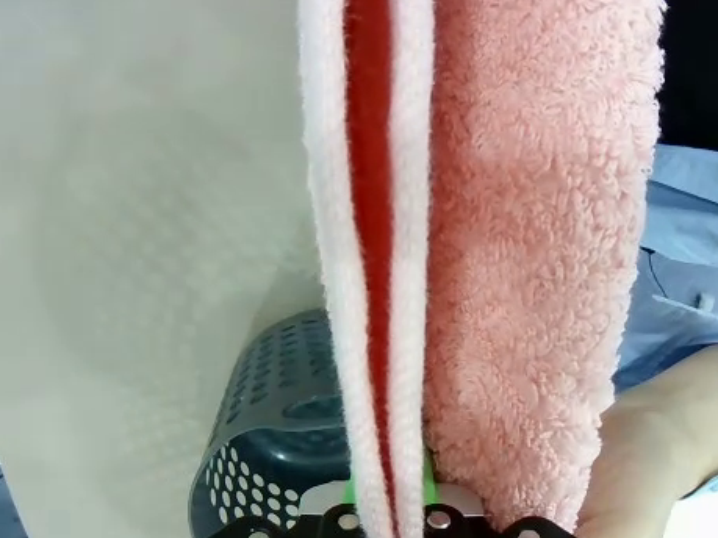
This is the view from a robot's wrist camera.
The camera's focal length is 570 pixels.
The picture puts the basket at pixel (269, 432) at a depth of 31.8 centimeters.
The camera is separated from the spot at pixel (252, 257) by 50.9 centimeters.
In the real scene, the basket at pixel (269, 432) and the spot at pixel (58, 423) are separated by 34.4 centimeters, point to point.
